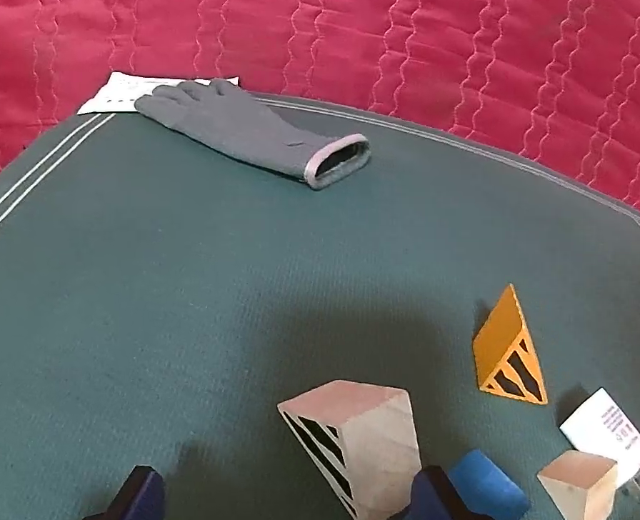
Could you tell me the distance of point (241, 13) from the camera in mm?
420

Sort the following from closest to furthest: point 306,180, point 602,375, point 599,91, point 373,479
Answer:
point 373,479 < point 602,375 < point 306,180 < point 599,91

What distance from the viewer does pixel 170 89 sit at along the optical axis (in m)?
0.374

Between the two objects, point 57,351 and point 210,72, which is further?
point 210,72

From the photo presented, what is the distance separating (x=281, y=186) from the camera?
29.4 cm

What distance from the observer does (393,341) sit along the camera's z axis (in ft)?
0.650

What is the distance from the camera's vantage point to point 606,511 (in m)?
0.138

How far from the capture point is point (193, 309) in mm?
189

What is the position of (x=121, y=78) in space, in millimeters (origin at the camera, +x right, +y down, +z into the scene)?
(-211, -214, 428)

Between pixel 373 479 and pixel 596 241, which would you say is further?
pixel 596 241

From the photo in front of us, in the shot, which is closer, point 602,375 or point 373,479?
point 373,479

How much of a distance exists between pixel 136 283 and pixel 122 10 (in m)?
0.387

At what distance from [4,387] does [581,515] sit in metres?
0.236

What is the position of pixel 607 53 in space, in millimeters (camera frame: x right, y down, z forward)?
(356, -282, 425)

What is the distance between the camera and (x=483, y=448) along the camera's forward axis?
0.522 ft

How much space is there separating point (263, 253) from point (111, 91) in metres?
0.308

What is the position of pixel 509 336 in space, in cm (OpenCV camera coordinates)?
(8.0, 2.9, 17.1)

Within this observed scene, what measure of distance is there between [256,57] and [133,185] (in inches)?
10.15

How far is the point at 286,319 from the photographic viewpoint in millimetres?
195

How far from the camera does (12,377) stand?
13.9 centimetres

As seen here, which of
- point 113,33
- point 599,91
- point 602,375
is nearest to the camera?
point 602,375

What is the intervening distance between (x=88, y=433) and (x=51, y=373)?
3.4 centimetres

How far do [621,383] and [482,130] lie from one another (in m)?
0.364
